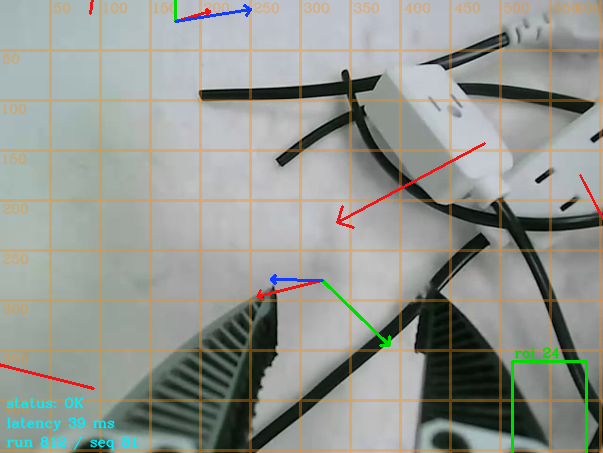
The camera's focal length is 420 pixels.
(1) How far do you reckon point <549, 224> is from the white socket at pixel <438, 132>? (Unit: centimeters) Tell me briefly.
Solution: 4.9 cm or so.
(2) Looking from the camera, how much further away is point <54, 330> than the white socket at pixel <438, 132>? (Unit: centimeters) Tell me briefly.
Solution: 5.0 cm behind.
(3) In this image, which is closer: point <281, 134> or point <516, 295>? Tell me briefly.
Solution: Point <516, 295> is closest.
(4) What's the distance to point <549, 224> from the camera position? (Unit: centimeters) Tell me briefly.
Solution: 14.1 cm or so.
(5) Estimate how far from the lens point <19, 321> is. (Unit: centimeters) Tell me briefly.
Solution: That's 18.8 cm.
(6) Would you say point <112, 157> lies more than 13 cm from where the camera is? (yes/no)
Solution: Yes
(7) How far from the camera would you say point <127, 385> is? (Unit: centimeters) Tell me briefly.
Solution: Its depth is about 17.5 cm.
